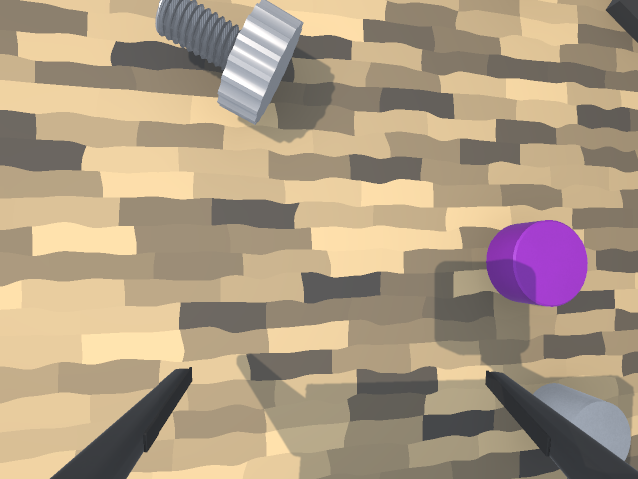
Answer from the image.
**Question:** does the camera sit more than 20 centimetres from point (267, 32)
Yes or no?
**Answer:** no

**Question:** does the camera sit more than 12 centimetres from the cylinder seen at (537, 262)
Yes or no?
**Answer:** yes

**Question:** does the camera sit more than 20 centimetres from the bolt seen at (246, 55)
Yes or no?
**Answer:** no

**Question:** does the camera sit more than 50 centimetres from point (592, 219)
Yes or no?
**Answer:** no

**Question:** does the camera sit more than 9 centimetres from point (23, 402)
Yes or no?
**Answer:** yes

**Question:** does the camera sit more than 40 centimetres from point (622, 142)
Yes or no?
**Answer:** no

